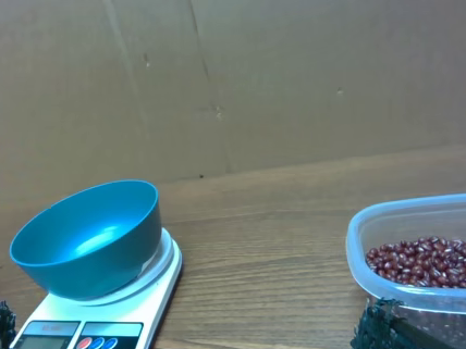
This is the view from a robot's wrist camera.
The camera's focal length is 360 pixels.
Q: In image coordinates, must the white scale at pixel x=83, y=341 move up or down to reach the blue bowl at pixel x=95, y=268?
A: up
Q: Is the blue bowl at pixel x=95, y=268 narrow enough for gripper fingers that max out at 90 mm?
A: no
Q: Would moving the blue bowl at pixel x=95, y=268 left or right bring it to the horizontal centre of the image?
A: right
